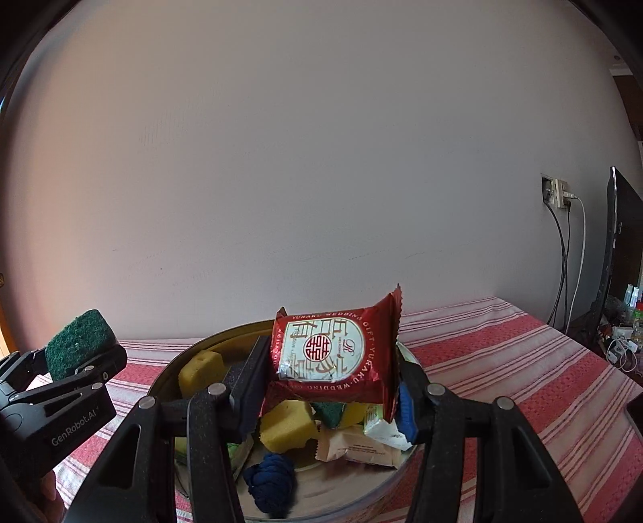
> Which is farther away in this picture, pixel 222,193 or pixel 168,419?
pixel 222,193
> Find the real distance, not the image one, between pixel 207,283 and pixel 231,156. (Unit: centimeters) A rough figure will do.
22 centimeters
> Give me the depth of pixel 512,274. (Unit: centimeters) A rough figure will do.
50 centimeters
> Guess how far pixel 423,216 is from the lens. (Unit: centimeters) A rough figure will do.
42 centimeters
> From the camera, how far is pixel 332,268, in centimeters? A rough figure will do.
42 centimeters
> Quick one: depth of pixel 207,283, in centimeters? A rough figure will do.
39 centimeters
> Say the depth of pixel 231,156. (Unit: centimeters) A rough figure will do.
34 centimeters
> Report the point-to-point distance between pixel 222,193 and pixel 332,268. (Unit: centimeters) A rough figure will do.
22 centimeters
